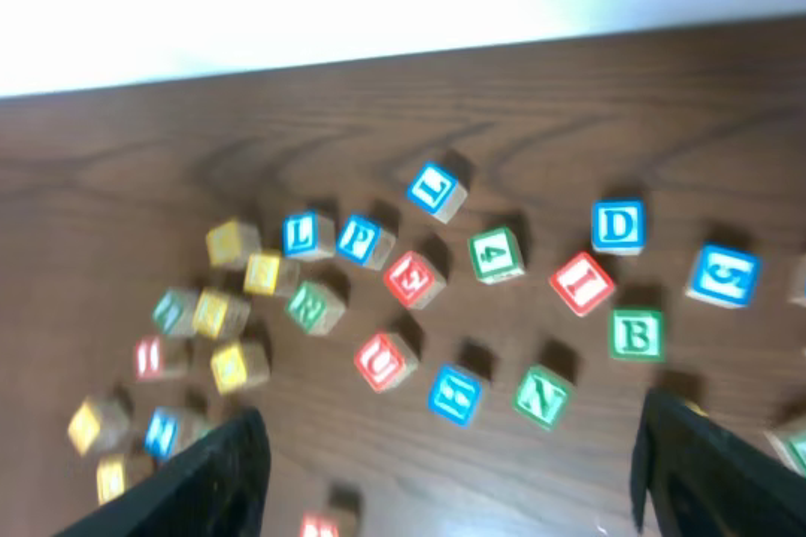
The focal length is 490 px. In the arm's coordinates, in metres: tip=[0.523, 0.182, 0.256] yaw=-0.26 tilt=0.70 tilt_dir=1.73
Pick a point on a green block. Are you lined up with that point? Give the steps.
Green block: pixel (544, 393)
Where the gripper would land if lowered vertically: (559, 390)
Error right in the picture ~ -0.010 m
Error up in the picture ~ -0.002 m
Picture right, in the arm's axes = (cos(yaw), sin(yaw)) = (cos(-0.26), sin(-0.26)) = (0.966, -0.257)
Picture up, in the arm's axes = (-sin(yaw), cos(yaw)) = (0.257, 0.966)
Move = error right * picture right + error up * picture up = -0.010 * (0.966, -0.257) + (-0.002) * (0.257, 0.966) = (-0.010, 0.001) m
Target = tip + move = (0.523, 0.182) + (-0.010, 0.001) = (0.513, 0.183) m
Distance to move = sqrt((-0.010)**2 + 0.001**2) = 0.010 m
Lined up (within 0.02 m)? 0.010 < 0.02, so yes
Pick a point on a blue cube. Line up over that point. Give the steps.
Blue cube: pixel (617, 214)
Where the gripper would land if lowered vertically: (559, 390)
Error right in the picture ~ 0.041 m
Error up in the picture ~ 0.110 m
Picture right, in the arm's axes = (cos(yaw), sin(yaw)) = (cos(-0.26), sin(-0.26)) = (0.966, -0.257)
Picture up, in the arm's axes = (-sin(yaw), cos(yaw)) = (0.257, 0.966)
Move = error right * picture right + error up * picture up = 0.041 * (0.966, -0.257) + 0.110 * (0.257, 0.966) = (0.068, 0.096) m
Target = tip + move = (0.523, 0.182) + (0.068, 0.096) = (0.591, 0.278) m
Distance to move = sqrt(0.068**2 + 0.096**2) = 0.118 m
Lined up before moving (within 0.02 m)? 0.118 >= 0.02, so no
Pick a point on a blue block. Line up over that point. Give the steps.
Blue block: pixel (457, 388)
Where the gripper would land if lowered vertically: (559, 390)
Error right in the picture ~ -0.067 m
Error up in the picture ~ 0.000 m
Picture right, in the arm's axes = (cos(yaw), sin(yaw)) = (cos(-0.26), sin(-0.26)) = (0.966, -0.257)
Picture up, in the arm's axes = (-sin(yaw), cos(yaw)) = (0.257, 0.966)
Move = error right * picture right + error up * picture up = -0.067 * (0.966, -0.257) + 0.000 * (0.257, 0.966) = (-0.065, 0.017) m
Target = tip + move = (0.523, 0.182) + (-0.065, 0.017) = (0.458, 0.199) m
Distance to move = sqrt((-0.065)**2 + 0.017**2) = 0.067 m
Lined up before moving (within 0.02 m)? 0.067 >= 0.02, so no
